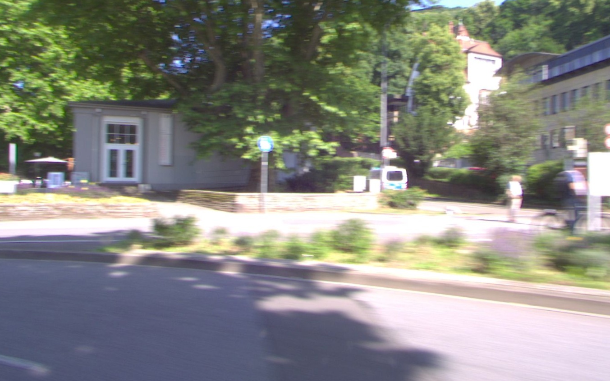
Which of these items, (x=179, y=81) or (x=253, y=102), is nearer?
(x=253, y=102)

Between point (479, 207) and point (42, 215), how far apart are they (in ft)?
70.3

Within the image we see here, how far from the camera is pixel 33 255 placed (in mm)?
8529

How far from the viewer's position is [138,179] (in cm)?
2783

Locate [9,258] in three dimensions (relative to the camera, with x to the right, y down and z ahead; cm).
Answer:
(-529, 117, 830)

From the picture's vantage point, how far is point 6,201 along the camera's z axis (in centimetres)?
1518

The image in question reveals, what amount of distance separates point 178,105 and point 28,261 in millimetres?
19774

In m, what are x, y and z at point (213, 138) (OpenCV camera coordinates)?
(-4.38, -2.42, 21.52)

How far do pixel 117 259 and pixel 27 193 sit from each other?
12.5 meters

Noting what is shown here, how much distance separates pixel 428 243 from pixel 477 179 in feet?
90.2

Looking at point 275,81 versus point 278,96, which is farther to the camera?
point 278,96

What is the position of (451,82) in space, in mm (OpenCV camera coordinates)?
(23247, -16419, 68313)

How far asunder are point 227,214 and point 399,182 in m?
18.8

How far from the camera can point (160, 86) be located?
2751 centimetres

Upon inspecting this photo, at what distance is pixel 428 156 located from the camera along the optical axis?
137 ft

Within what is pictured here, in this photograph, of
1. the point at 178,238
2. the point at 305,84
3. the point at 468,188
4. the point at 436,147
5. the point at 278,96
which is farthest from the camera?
the point at 436,147

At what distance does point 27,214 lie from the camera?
49.8 ft

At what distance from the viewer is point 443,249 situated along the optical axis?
27.1ft

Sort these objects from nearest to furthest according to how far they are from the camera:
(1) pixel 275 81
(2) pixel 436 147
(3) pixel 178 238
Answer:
1. (3) pixel 178 238
2. (1) pixel 275 81
3. (2) pixel 436 147

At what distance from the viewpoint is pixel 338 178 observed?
25.9 m

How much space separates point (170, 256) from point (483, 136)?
2588cm

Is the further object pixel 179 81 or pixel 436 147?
pixel 436 147

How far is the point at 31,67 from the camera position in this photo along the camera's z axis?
44336 millimetres
